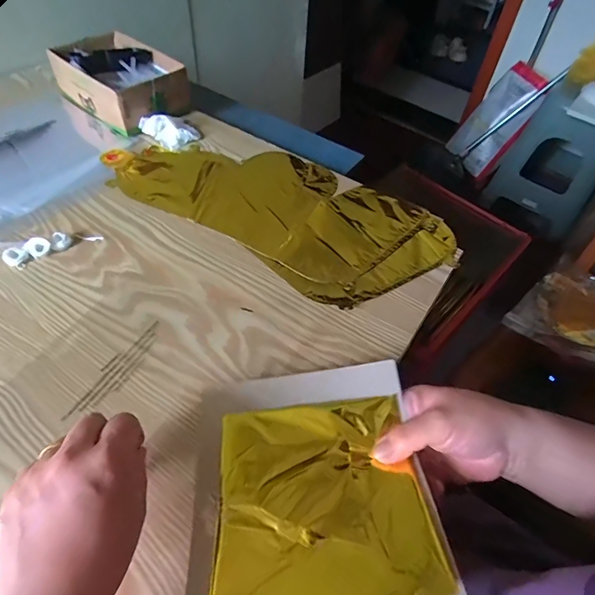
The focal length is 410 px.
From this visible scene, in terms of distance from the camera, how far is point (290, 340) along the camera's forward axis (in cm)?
41.3

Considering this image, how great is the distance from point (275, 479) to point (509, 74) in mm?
2117

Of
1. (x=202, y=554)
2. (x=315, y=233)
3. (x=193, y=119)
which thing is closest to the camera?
(x=202, y=554)

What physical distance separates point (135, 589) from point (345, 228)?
38.9cm

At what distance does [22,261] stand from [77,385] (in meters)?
0.174

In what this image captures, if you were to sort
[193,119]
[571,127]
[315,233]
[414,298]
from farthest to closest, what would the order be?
[571,127], [193,119], [315,233], [414,298]

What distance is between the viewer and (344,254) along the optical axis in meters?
0.488

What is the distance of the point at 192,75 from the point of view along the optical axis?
3.628 feet

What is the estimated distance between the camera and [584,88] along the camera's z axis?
1.569 m

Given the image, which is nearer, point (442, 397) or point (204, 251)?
point (442, 397)

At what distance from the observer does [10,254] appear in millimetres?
456

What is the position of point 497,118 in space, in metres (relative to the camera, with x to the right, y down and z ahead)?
(0.918, -0.820, 1.806)

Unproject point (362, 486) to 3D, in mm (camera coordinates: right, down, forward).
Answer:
(46, 132, 295)

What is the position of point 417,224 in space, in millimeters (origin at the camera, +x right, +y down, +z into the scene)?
(157, -95, 525)

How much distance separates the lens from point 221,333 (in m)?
0.416

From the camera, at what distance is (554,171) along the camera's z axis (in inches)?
68.18

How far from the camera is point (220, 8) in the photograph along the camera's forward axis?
3.458ft

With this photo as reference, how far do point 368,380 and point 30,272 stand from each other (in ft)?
1.223

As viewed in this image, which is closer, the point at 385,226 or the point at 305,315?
the point at 305,315

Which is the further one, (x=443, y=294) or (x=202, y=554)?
(x=443, y=294)

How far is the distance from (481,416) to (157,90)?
1.982 ft

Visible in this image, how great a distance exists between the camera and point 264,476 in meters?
0.300

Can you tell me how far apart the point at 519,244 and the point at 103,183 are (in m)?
0.876
